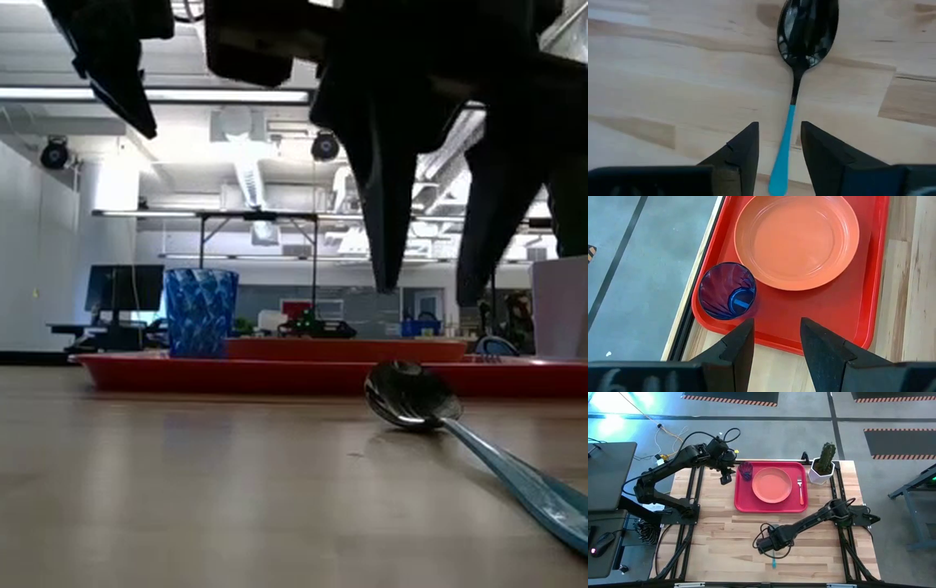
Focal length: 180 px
the spoon at pixel (x=795, y=91) horizontal side vs hand = right
the spoon at pixel (x=795, y=91) depth estimate (centimetres) = 16
